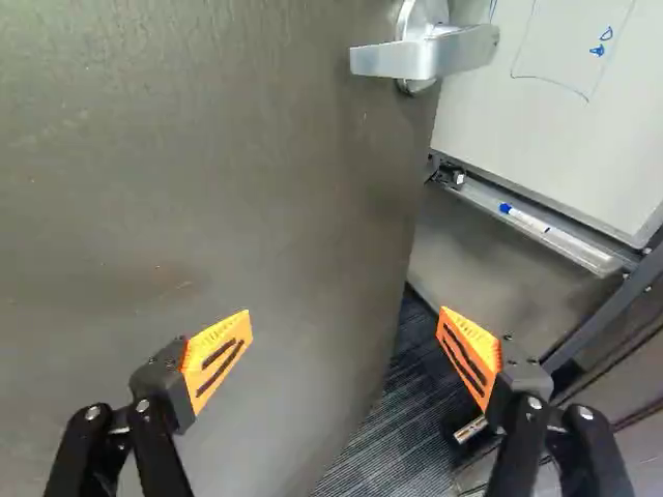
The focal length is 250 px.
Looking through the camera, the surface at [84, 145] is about 107mm away.
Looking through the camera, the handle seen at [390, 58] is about 168mm away.
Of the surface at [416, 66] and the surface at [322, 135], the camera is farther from the surface at [322, 135].
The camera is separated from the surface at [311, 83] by 177mm.
